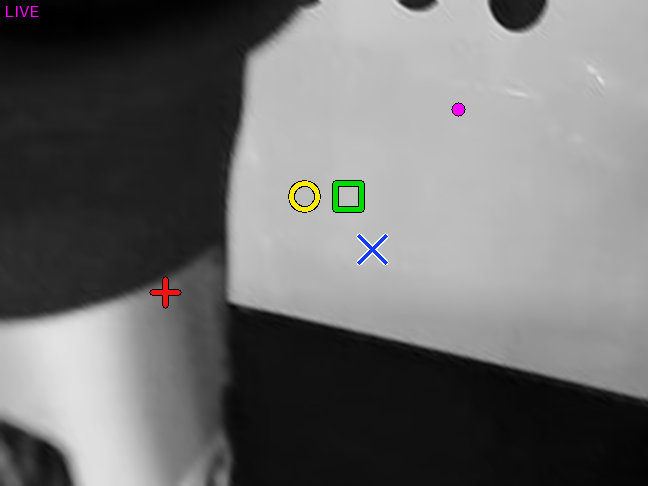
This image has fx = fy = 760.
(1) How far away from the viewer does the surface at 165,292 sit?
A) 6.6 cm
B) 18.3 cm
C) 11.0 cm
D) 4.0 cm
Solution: A
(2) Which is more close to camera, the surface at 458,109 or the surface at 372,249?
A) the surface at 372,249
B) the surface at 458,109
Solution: B
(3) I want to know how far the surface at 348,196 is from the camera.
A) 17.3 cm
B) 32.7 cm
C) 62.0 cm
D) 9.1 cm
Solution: B
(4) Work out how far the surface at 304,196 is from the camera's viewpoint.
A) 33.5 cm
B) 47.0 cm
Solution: A
